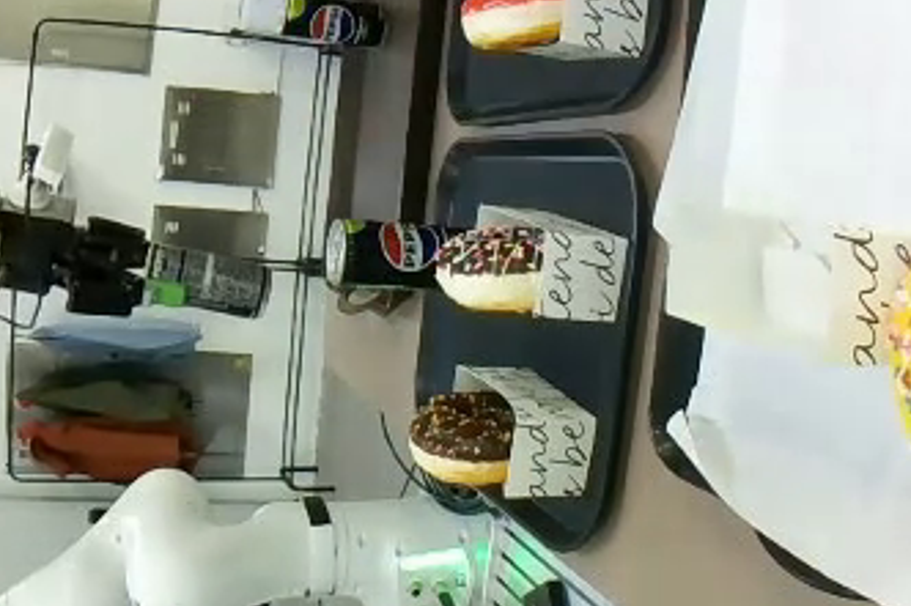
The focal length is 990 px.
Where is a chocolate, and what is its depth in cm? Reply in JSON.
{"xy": [459, 426], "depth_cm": 63.6}
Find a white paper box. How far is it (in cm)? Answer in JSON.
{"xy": [555, 431], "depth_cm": 59.8}
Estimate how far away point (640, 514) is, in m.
0.554
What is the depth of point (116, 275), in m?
0.826
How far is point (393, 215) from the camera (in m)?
0.977
